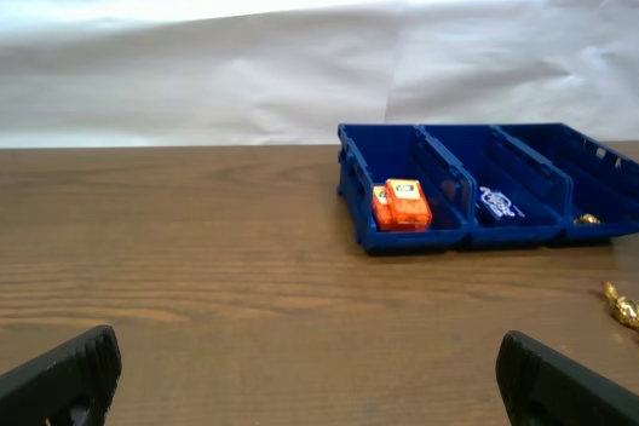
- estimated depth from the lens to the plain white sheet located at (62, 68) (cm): 52.7
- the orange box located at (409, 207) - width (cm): 3.7
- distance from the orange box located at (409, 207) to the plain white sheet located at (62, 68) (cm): 49.0
